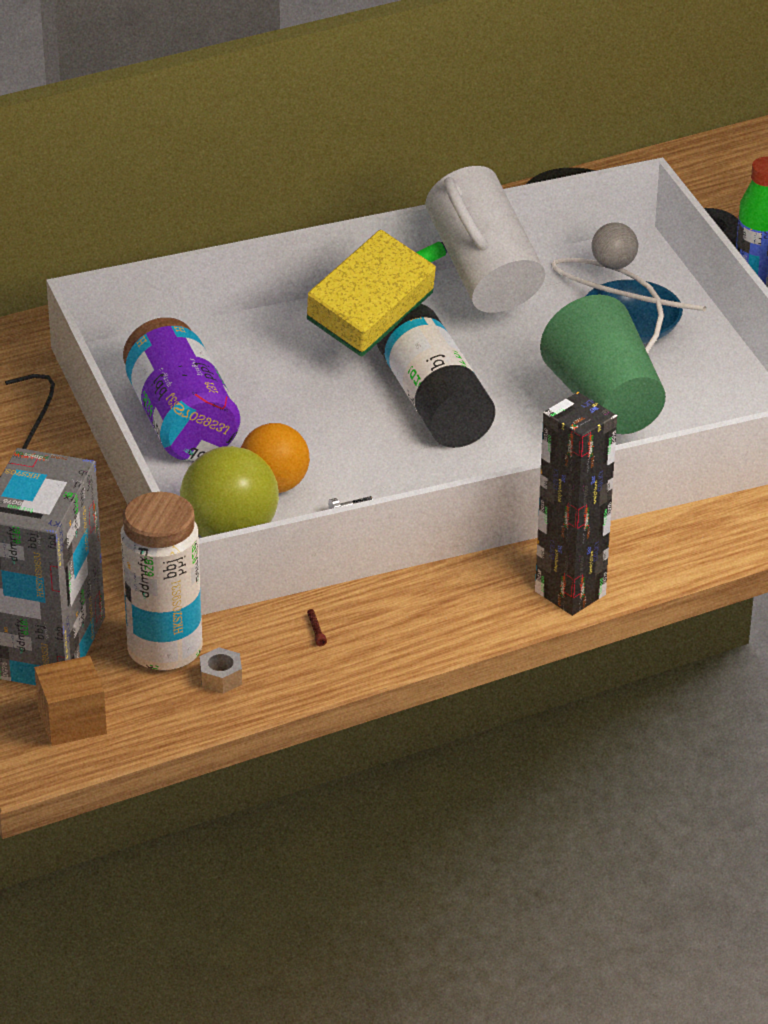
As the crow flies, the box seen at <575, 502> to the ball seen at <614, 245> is 43 cm.
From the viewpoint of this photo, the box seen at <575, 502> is 254 cm away.
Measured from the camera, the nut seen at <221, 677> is 253 cm away.
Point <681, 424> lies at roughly 281 cm from the camera.
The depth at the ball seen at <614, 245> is 290 cm.
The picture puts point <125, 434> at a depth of 268 cm.
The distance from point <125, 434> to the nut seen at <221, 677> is 26 cm.
